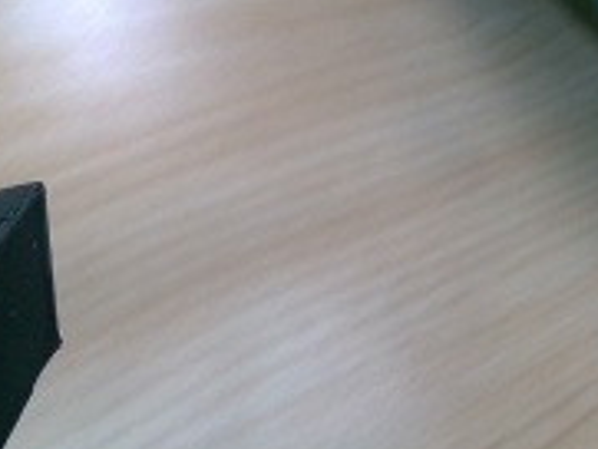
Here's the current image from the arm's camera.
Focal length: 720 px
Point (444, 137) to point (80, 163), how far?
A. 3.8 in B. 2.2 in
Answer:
A.
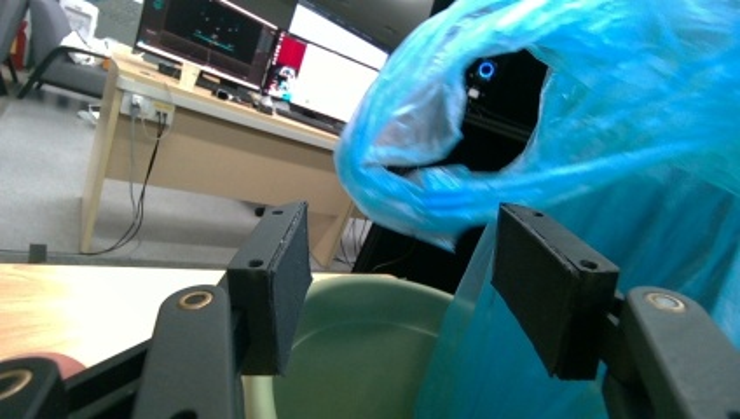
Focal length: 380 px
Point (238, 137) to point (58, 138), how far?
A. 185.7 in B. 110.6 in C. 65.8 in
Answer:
C.
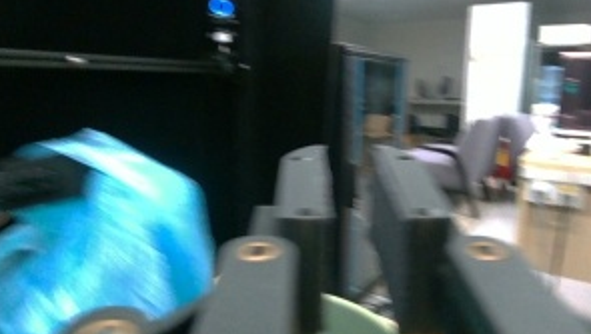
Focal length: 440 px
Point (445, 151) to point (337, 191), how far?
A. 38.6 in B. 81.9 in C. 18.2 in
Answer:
B.
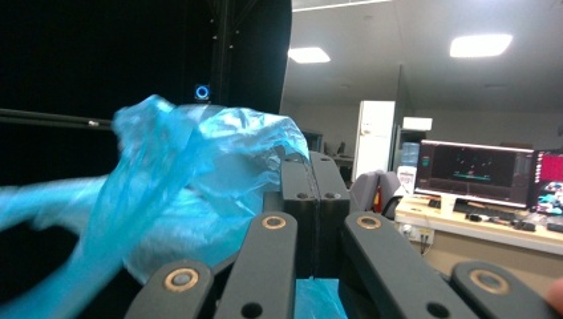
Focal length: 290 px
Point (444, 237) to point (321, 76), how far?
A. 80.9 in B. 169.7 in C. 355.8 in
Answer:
B.
